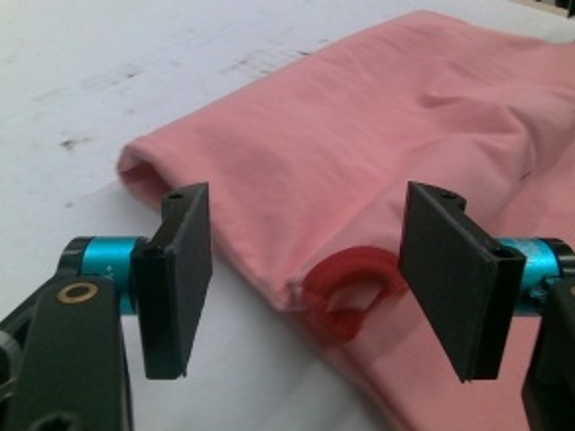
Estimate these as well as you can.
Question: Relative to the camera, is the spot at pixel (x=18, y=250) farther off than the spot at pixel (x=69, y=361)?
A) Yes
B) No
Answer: A

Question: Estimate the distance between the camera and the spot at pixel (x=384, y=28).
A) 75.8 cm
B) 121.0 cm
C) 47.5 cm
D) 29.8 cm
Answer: D

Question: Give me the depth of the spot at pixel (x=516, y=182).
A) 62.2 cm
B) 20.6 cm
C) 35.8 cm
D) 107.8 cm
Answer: B

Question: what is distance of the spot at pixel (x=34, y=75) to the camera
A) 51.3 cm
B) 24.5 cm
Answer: B

